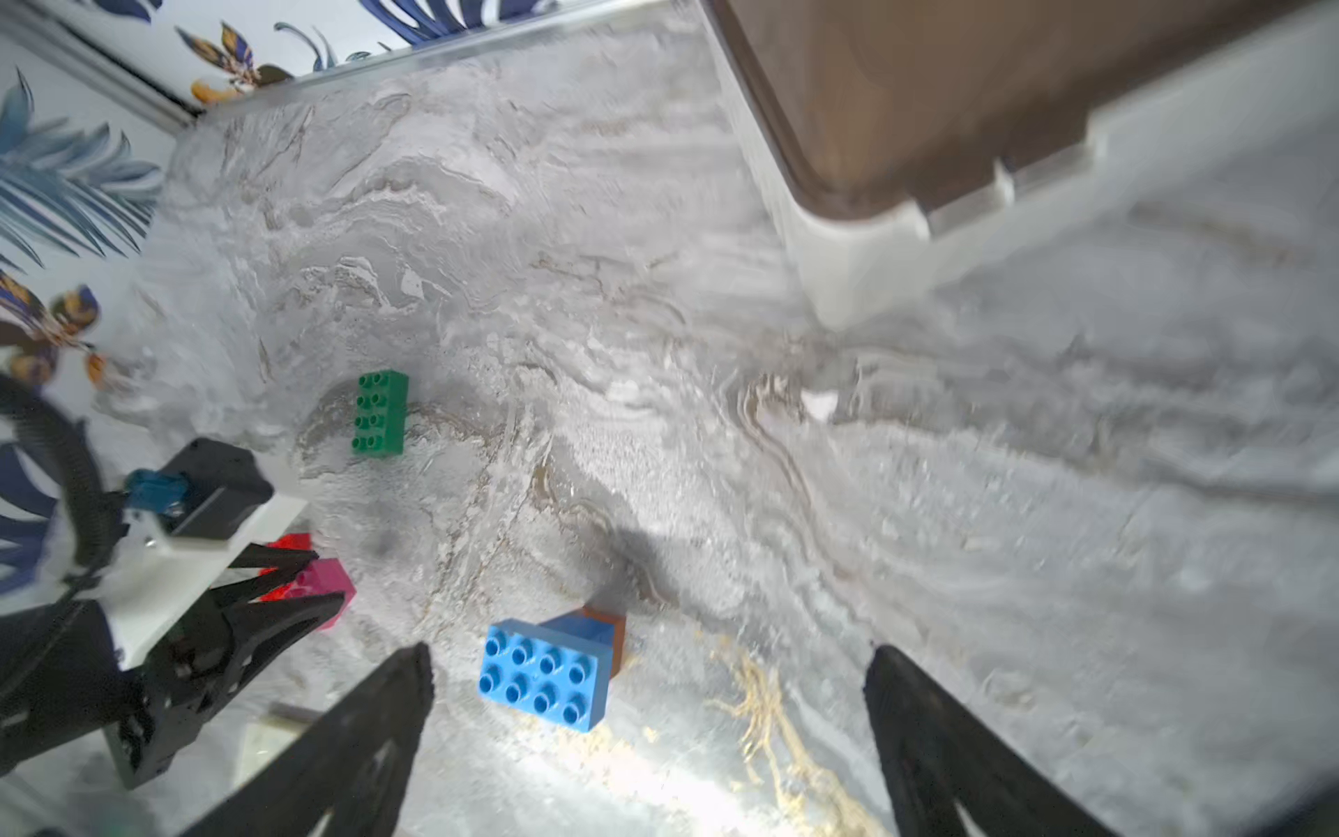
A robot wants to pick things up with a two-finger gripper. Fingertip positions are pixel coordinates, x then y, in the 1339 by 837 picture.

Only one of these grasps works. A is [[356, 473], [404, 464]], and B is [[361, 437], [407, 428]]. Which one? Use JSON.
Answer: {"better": "B", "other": "slips"}

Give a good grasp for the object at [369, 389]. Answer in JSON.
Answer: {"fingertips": [[372, 470], [392, 363]]}

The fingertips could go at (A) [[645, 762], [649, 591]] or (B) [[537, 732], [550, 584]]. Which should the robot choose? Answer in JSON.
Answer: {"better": "B", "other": "misses"}

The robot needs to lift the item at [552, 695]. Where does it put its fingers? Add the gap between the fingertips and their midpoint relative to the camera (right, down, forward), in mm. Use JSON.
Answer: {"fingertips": [[545, 745], [571, 582]], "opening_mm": 77, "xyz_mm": [-48, 126, 251]}

